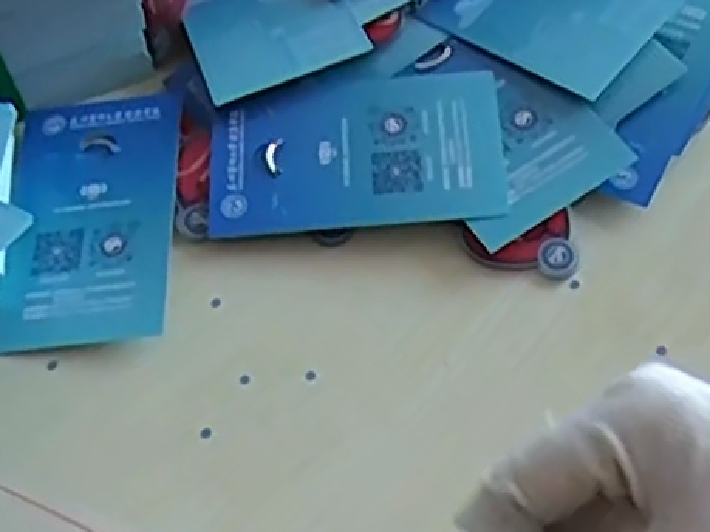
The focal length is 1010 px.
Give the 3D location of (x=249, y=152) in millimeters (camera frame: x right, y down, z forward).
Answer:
(-49, -53, 473)

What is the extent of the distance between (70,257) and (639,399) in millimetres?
279

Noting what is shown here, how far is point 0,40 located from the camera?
473 millimetres

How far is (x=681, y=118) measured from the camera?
479mm

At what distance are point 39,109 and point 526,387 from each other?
281 mm

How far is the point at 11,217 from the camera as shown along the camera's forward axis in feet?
1.313

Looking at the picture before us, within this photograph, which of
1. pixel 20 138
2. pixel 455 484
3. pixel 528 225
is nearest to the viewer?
pixel 455 484

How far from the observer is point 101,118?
0.497m

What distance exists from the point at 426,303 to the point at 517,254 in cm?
4.7

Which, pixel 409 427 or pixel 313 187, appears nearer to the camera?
pixel 409 427

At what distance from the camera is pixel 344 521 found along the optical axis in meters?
0.385

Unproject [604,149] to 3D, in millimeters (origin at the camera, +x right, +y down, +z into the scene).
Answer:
(113, -53, 456)

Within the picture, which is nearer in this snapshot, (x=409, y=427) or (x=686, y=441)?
(x=686, y=441)

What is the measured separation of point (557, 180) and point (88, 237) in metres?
0.213

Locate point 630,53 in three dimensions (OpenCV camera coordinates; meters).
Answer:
(0.132, -0.102, 0.480)

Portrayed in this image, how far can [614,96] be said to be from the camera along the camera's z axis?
47.0 centimetres

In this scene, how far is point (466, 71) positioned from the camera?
1.596 ft

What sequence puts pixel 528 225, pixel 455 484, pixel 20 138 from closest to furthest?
pixel 455 484 → pixel 528 225 → pixel 20 138

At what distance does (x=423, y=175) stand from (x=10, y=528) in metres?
0.227

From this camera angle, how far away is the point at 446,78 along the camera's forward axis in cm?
48.6

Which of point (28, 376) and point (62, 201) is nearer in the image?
point (28, 376)

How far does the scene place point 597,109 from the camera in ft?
1.524

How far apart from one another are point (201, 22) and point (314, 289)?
0.164 m
